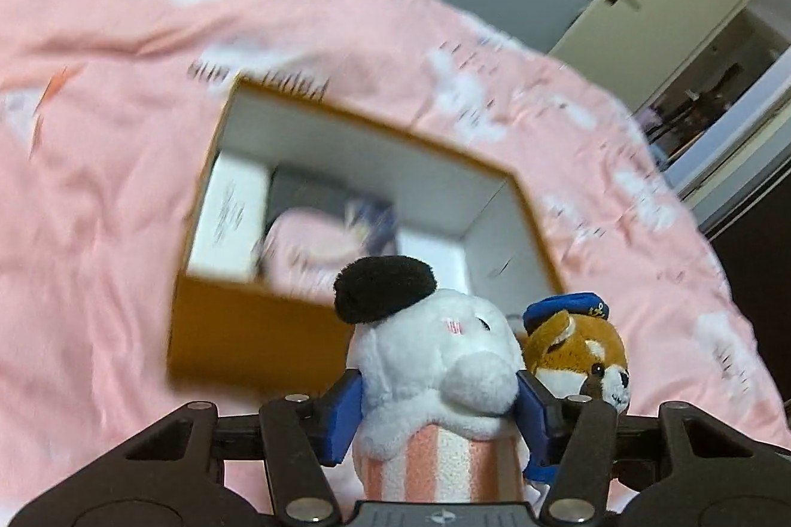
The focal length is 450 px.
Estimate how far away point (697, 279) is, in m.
0.763
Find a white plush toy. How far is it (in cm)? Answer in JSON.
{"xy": [438, 358], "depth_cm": 13.3}
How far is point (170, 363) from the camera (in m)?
0.233
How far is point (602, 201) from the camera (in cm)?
80.7
